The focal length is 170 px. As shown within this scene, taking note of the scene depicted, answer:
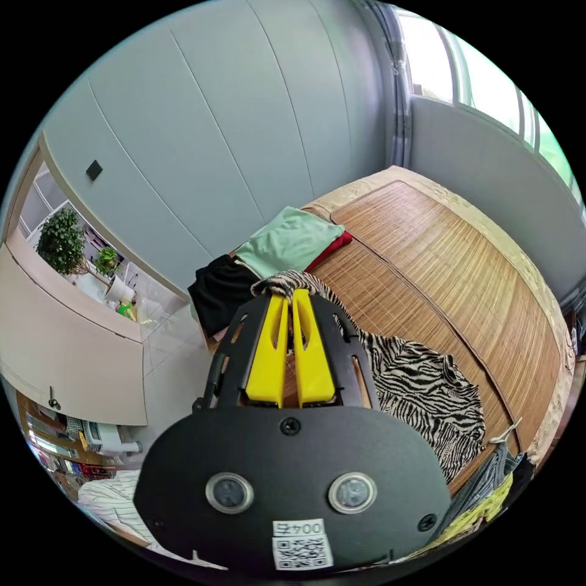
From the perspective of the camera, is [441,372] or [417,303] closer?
[441,372]

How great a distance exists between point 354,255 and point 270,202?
0.994 meters

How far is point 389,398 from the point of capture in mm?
387

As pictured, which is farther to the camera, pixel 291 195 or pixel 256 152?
pixel 291 195

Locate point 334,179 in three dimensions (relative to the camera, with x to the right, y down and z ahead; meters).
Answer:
(0.385, -1.141, 1.399)

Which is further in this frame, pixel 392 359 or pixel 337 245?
pixel 337 245

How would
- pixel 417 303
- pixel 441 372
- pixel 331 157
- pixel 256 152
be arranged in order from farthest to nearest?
1. pixel 331 157
2. pixel 256 152
3. pixel 417 303
4. pixel 441 372

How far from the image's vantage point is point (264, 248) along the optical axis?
65.2 cm

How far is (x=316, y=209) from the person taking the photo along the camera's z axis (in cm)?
79.0

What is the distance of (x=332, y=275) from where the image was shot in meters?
0.621

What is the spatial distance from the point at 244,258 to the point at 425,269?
2.330 ft

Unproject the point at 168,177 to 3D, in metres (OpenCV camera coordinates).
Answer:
(-0.780, -0.742, 0.718)

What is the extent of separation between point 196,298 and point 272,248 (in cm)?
36.5

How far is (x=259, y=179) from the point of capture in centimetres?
107.9

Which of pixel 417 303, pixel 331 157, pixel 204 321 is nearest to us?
pixel 417 303

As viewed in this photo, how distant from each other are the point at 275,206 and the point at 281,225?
81.2 centimetres

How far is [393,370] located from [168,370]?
1868 millimetres

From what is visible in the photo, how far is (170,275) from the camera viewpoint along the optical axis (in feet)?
3.966

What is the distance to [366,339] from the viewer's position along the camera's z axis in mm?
481

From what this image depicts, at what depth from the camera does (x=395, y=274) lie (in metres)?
0.558

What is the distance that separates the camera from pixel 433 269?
1.732 feet

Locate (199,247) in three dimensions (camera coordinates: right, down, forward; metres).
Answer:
(-0.765, -0.403, 1.214)

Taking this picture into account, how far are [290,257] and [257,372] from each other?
0.584m
